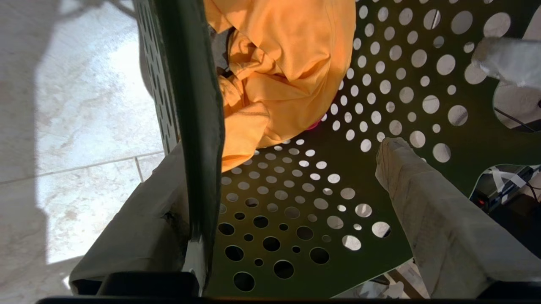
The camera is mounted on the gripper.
farther of pixel [244, 63] and pixel [143, 165]:
pixel [143, 165]
farther of pixel [224, 267] and pixel [265, 117]:
pixel [265, 117]
farther of pixel [25, 92] and pixel [277, 233]:
pixel [25, 92]
spatial distance pixel [244, 63] to pixel [277, 233] (mm):
186
estimated 3D distance, pixel [265, 117] to pixel [224, 267] (mm):
167
